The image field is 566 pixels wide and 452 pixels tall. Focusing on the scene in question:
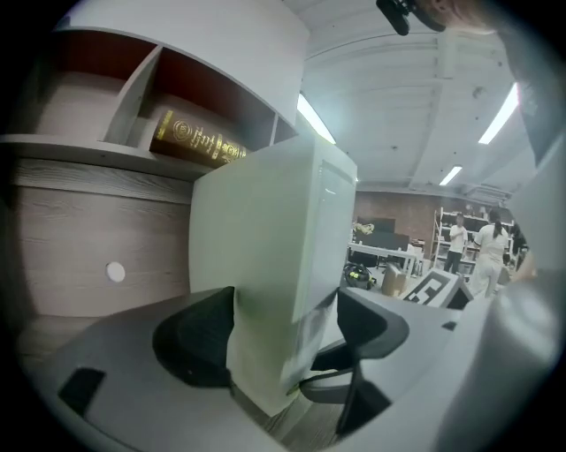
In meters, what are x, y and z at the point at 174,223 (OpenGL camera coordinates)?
(-0.258, 0.005, -0.261)

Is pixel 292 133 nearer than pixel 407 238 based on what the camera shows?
Yes

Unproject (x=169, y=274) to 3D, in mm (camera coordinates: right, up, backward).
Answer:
(-285, -119, -258)

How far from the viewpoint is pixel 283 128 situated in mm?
344

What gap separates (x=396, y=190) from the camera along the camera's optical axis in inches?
136.97

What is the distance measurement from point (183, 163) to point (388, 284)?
2530mm

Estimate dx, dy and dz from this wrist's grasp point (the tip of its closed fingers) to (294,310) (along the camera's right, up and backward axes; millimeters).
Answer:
(-3, 10, 48)

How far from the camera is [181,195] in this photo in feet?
0.85

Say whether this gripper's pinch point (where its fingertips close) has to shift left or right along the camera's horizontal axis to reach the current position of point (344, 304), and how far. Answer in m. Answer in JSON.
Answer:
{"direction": "right", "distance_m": 0.030}

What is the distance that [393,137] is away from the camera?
6.437 feet

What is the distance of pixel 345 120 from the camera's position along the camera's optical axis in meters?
1.95

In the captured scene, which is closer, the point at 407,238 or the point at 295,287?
the point at 295,287

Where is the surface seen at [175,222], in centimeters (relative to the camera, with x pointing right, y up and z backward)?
(-25.6, 0.7, -26.2)

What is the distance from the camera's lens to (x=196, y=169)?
18.0cm

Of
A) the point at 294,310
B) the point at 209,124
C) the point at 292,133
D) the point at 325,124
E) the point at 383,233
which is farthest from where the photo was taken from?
the point at 325,124

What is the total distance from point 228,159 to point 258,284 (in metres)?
0.19

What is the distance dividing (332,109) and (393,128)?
1.24 m

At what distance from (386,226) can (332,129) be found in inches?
85.18

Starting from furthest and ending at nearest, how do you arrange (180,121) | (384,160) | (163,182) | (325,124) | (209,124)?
(384,160)
(325,124)
(209,124)
(163,182)
(180,121)

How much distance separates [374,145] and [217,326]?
3675 millimetres

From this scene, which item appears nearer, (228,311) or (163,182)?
(228,311)

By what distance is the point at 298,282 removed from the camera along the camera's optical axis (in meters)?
0.06

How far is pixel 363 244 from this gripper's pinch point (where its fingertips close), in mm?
2388

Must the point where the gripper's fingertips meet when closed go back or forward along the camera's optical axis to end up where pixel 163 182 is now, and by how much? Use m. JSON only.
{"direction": "forward", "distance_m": 0.109}

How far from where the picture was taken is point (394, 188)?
3533 millimetres

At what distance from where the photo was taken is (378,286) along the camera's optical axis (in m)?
2.14

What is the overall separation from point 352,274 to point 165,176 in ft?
7.27
